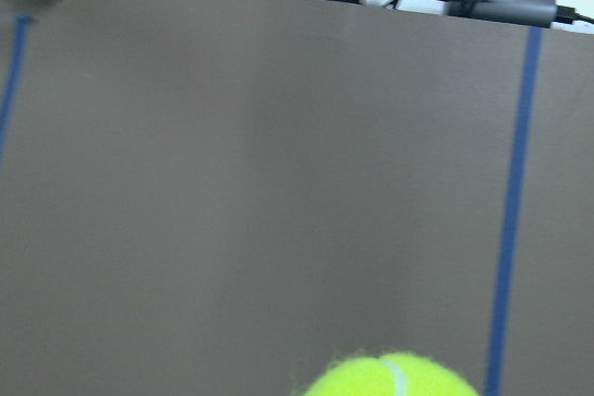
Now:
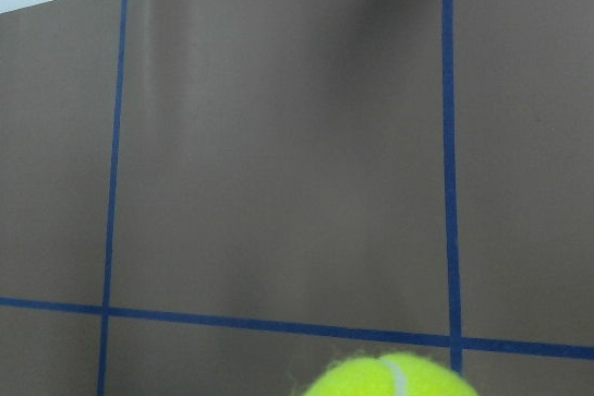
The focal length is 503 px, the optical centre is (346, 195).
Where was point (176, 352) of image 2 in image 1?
out of view
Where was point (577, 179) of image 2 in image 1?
[104, 315]
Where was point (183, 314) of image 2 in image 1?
out of view
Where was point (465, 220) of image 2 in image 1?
out of view
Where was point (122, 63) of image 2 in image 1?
out of view
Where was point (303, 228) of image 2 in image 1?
out of view
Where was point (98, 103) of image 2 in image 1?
out of view
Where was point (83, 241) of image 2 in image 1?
out of view
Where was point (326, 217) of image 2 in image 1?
out of view
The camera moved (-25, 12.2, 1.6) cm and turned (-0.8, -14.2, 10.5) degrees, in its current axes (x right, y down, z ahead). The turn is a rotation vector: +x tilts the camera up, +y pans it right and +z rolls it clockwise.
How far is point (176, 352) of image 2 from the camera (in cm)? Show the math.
Match in image 1: out of view, so can't triangulate
Estimated depth ≈ 53.1 cm
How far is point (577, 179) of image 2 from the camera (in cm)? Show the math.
Match in image 1: (104, 315)
Lens distortion: small
Without the rotation = (104, 315) rotated by (0.8, 14.2, -10.5) degrees = (266, 327)
Disparity in x = 266 − 577 = -311 px
Pixels from centre = 266 − 346 = -80 px
Depth = (focal length × move right − pixels from centre × move ahead) ÷ disparity = (503 × (-25) − (-80) × 1.6) ÷ (-311) = (-12575 − (-128)) ÷ (-311) = -12447 ÷ (-311) = 40.0 cm
